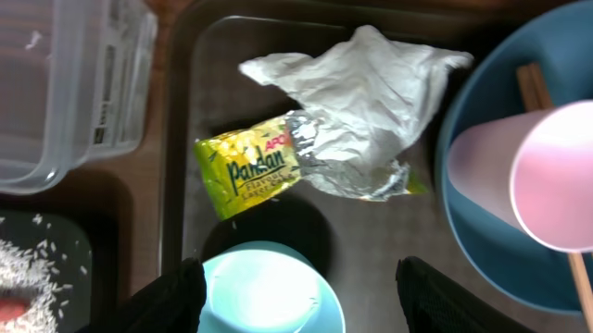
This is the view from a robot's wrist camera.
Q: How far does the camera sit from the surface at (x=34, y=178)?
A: The camera is 5.3 inches from the surface at (x=34, y=178).
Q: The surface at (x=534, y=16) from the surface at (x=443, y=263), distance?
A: Looks like 8.0 inches.
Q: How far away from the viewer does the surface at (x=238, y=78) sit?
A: 8.8 inches or so.
